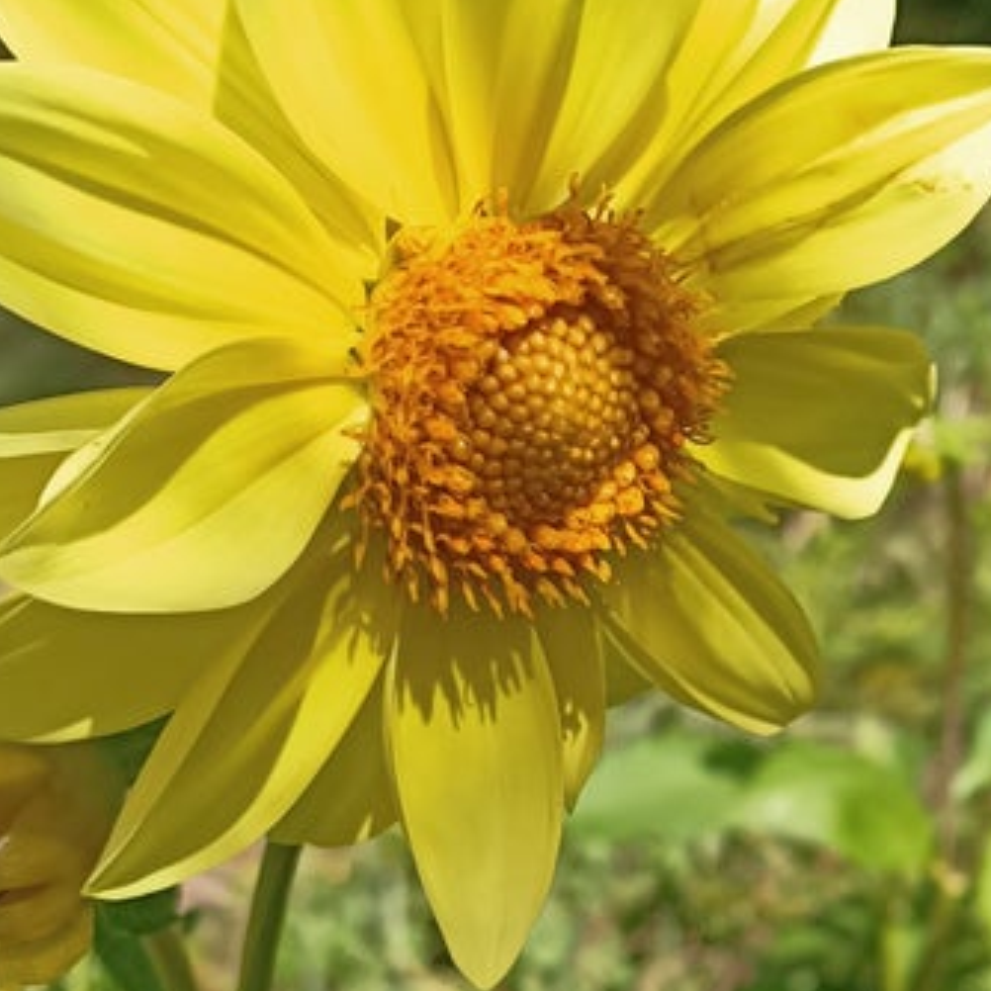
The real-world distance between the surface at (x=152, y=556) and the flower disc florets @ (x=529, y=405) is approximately 34 mm.
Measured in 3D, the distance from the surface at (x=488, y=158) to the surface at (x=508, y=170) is 2 mm.
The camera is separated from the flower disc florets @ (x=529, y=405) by 227 mm.
